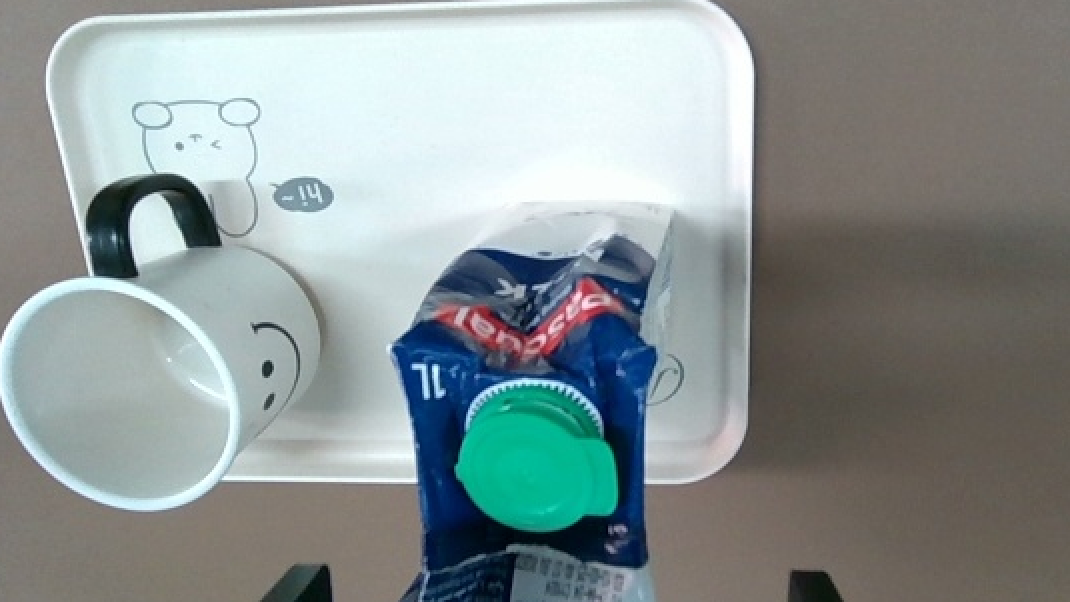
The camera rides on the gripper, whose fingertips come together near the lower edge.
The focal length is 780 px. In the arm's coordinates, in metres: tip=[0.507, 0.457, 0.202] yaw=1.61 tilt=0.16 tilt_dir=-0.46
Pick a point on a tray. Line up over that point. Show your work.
Tray: pixel (367, 131)
Going straight down, the gripper lands at: (573, 564)
Offset right in the image ≈ -0.114 m
Offset up in the image ≈ 0.090 m
Image right, in the arm's axes = (cos(yaw), sin(yaw)) = (cos(1.61), sin(1.61)) = (-0.039, 0.999)
Image up, in the arm's axes = (-sin(yaw), cos(yaw)) = (-0.999, -0.039)
Move = offset right × image right + offset up × image up = -0.114 × (-0.039, 0.999) + 0.090 × (-0.999, -0.039) = (-0.085, -0.117) m
Goal = tip + move = (0.507, 0.457) + (-0.085, -0.117) = (0.422, 0.340) m
Length of the move = √((-0.085)² + (-0.117)²) = 0.145 m
Lined up to begin with (within 0.02 m)? 0.145 ≥ 0.02, so no
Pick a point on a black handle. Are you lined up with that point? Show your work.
Black handle: pixel (109, 211)
Going straight down, the gripper lands at: (573, 564)
Offset right in the image ≈ -0.187 m
Offset up in the image ≈ 0.063 m
Image right, in the arm's axes = (cos(yaw), sin(yaw)) = (cos(1.61), sin(1.61)) = (-0.039, 0.999)
Image up, in the arm's axes = (-sin(yaw), cos(yaw)) = (-0.999, -0.039)
Move = offset right × image right + offset up × image up = -0.187 × (-0.039, 0.999) + 0.063 × (-0.999, -0.039) = (-0.056, -0.189) m
Goal = tip + move = (0.507, 0.457) + (-0.056, -0.189) = (0.451, 0.268) m
Length of the move = √((-0.056)² + (-0.189)²) = 0.197 m
Lined up (within 0.02 m)? 0.197 ≥ 0.02, so no
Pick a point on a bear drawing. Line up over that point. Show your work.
Bear drawing: pixel (199, 141)
Going straight down, the gripper lands at: (573, 564)
Offset right in the image ≈ -0.192 m
Offset up in the image ≈ 0.086 m
Image right, in the arm's axes = (cos(yaw), sin(yaw)) = (cos(1.61), sin(1.61)) = (-0.039, 0.999)
Image up, in the arm's axes = (-sin(yaw), cos(yaw)) = (-0.999, -0.039)
Move = offset right × image right + offset up × image up = -0.192 × (-0.039, 0.999) + 0.086 × (-0.999, -0.039) = (-0.078, -0.195) m
Goal = tip + move = (0.507, 0.457) + (-0.078, -0.195) = (0.429, 0.262) m
Length of the move = √((-0.078)² + (-0.195)²) = 0.210 m
Lined up to begin with (within 0.02 m)? 0.210 ≥ 0.02, so no
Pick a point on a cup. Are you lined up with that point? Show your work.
Cup: pixel (141, 375)
Going straight down, the gripper lands at: (573, 564)
Offset right in the image ≈ -0.216 m
Offset up in the image ≈ -0.016 m, ignoring height (the point only appears above the landing spot because of the viewpoint)
Image right, in the arm's axes = (cos(yaw), sin(yaw)) = (cos(1.61), sin(1.61)) = (-0.039, 0.999)
Image up, in the arm's axes = (-sin(yaw), cos(yaw)) = (-0.999, -0.039)
Move = offset right × image right + offset up × image up = -0.216 × (-0.039, 0.999) + (-0.016) × (-0.999, -0.039) = (0.024, -0.215) m
Goal = tip + move = (0.507, 0.457) + (0.024, -0.215) = (0.531, 0.242) m
Length of the move = √(0.024² + (-0.215)²) = 0.216 m
Lined up (within 0.02 m)? 0.216 ≥ 0.02, so no
